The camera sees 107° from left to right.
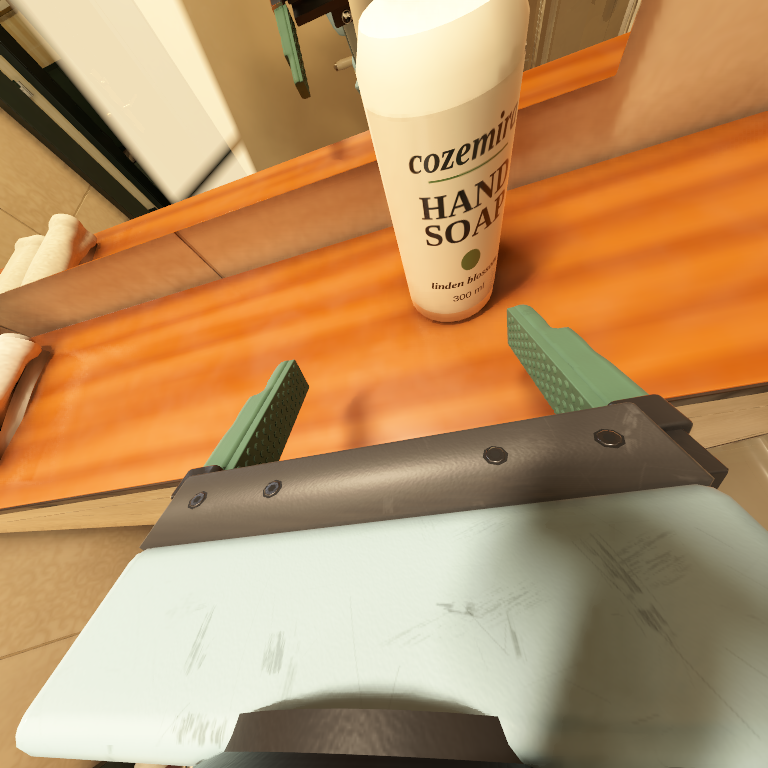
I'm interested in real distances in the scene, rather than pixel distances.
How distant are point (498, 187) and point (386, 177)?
5.5cm

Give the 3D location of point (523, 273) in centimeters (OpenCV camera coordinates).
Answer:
(11.3, -8.9, 22.9)

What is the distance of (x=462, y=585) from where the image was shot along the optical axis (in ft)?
0.134

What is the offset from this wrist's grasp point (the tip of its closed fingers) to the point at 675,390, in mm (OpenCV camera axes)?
(168, 21, 20)

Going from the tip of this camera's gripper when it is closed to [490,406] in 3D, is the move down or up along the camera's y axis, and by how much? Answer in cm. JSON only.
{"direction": "down", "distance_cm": 3.3}

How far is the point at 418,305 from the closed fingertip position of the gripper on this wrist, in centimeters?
8.8

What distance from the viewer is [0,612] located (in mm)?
480

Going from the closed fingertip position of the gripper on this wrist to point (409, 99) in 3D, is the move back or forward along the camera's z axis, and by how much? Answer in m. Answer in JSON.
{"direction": "back", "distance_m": 0.048}

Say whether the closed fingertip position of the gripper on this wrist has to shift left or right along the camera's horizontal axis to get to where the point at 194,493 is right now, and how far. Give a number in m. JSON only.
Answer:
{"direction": "left", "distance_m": 0.056}

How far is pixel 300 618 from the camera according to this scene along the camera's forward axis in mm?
43

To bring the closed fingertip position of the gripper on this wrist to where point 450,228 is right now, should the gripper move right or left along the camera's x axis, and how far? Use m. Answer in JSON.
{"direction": "right", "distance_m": 0.027}

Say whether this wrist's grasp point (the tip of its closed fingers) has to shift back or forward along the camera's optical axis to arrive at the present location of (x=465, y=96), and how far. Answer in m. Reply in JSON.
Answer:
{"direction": "back", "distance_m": 0.050}

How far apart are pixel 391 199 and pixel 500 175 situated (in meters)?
0.054

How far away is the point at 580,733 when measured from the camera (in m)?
0.029

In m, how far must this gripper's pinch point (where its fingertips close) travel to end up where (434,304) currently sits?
0.075

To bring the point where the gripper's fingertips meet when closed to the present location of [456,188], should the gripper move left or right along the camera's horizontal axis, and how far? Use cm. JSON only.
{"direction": "right", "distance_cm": 2.6}

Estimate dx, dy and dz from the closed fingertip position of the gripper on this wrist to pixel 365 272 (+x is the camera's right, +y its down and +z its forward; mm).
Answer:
(-25, -90, 122)

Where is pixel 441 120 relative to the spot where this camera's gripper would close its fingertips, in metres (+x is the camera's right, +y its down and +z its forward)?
(0.014, -0.082, -0.045)

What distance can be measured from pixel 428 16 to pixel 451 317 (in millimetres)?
148

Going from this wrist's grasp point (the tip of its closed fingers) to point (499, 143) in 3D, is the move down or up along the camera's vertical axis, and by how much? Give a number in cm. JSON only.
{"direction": "up", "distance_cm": 8.5}
